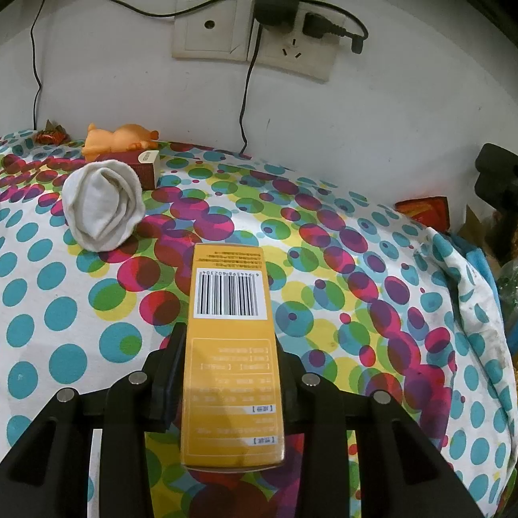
Ignore everything else; how wide is the yellow carton? I'd put it at 2.8 cm.
